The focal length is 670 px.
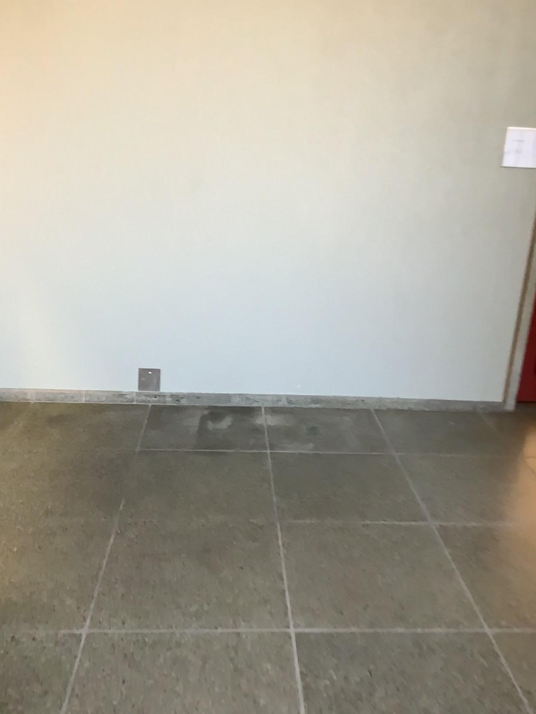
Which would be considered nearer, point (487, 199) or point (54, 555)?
point (54, 555)

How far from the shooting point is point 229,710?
1.97m

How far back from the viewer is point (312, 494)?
319 cm

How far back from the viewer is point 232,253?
154 inches

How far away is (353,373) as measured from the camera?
422 cm

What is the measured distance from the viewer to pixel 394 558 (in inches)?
107

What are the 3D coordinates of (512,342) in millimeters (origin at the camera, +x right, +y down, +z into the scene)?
(1526, -93, 4182)

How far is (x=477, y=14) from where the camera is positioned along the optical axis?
3592 mm

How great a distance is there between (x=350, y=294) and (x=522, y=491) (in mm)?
1487

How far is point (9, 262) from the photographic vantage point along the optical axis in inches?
152

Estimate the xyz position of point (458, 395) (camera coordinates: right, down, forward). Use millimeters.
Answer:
(1219, 251, 4298)

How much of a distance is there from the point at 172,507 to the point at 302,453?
860mm

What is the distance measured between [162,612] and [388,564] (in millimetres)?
912

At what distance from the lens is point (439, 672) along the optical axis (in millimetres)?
2150

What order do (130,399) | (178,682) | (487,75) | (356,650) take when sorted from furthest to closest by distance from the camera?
(130,399), (487,75), (356,650), (178,682)

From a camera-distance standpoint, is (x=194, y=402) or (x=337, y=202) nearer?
(x=337, y=202)

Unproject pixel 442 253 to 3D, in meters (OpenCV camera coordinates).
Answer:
(1.04, -0.62, 4.00)

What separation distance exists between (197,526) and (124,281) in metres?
1.66

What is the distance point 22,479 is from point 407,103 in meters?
2.81

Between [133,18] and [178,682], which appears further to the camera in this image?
[133,18]

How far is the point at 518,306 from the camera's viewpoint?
4.11 metres

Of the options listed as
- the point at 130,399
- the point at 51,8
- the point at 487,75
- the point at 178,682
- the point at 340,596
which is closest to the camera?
the point at 178,682

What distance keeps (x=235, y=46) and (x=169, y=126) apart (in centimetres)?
55
